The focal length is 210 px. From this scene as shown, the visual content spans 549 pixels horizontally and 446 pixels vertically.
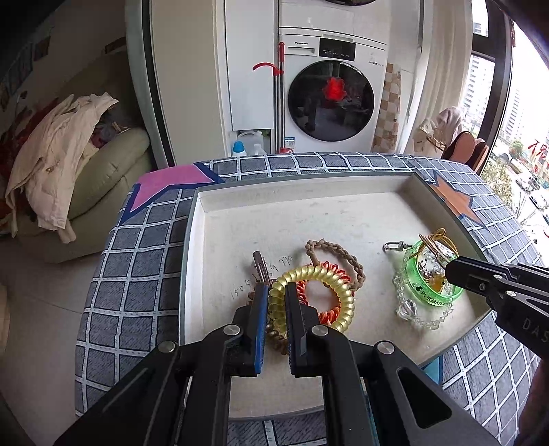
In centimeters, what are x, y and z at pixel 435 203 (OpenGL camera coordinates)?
(20.7, 4.0, -21.9)

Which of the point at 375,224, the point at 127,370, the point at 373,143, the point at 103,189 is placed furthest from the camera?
the point at 373,143

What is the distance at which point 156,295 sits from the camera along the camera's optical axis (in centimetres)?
16.9

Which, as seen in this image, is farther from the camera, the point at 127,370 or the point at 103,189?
the point at 103,189

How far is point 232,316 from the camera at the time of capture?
0.156 metres

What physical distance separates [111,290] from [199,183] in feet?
0.618

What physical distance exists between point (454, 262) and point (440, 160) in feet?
1.280

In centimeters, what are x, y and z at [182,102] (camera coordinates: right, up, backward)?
(-38.7, 54.2, -68.2)

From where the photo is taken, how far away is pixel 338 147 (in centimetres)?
117.7

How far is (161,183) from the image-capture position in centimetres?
29.0

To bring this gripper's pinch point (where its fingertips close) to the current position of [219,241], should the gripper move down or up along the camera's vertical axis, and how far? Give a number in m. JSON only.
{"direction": "up", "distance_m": 0.028}

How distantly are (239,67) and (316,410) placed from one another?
1227mm

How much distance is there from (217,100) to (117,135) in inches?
18.50

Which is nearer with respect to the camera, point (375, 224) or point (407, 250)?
point (407, 250)

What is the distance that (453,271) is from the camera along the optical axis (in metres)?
0.120

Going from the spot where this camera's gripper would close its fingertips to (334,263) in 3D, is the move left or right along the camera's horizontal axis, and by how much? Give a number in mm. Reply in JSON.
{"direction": "right", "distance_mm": 52}

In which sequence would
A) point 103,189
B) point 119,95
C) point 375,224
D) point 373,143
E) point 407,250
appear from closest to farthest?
point 407,250, point 375,224, point 103,189, point 119,95, point 373,143

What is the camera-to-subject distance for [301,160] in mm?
315

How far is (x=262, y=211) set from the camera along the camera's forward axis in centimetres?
23.6

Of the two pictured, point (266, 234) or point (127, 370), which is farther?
point (266, 234)

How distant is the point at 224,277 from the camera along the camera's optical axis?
181mm

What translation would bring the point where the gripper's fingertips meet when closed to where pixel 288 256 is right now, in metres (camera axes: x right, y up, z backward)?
(0.011, 0.014, -0.064)

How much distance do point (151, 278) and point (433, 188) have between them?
1.387 feet

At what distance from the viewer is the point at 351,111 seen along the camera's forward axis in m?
1.004

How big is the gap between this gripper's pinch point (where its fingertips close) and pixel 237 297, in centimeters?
5.2

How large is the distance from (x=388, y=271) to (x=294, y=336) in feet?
0.467

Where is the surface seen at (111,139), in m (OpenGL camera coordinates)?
(-0.706, 0.405, -0.627)
